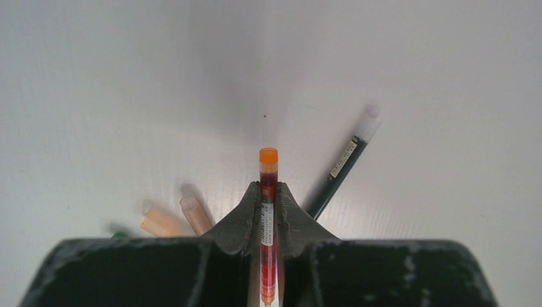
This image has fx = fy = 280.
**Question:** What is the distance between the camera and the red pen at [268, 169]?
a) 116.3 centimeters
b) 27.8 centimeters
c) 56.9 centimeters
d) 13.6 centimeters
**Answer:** d

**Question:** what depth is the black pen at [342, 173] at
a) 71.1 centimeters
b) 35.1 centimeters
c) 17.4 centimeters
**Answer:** c

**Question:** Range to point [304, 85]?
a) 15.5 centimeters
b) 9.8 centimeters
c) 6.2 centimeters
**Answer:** a

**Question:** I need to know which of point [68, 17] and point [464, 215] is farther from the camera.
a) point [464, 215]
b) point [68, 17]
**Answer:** a

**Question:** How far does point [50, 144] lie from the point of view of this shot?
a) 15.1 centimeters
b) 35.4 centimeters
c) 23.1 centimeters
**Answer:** a

